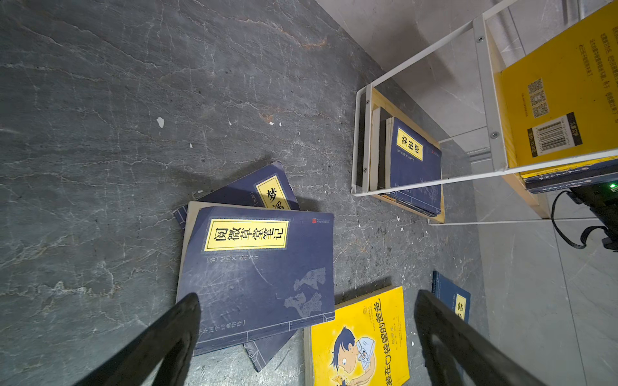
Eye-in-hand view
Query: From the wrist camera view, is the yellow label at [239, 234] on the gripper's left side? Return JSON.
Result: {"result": true}
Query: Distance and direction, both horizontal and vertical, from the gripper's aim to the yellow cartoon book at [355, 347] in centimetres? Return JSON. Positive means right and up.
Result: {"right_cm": 6.9, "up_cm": -25.1}
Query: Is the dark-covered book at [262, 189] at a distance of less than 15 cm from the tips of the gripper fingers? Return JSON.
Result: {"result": false}
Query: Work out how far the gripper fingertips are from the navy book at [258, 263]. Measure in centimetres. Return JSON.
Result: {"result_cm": 16.1}
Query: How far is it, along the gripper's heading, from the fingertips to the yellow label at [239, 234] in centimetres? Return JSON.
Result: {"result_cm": 11.8}
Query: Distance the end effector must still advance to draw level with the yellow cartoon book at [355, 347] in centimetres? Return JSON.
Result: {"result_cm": 11.7}
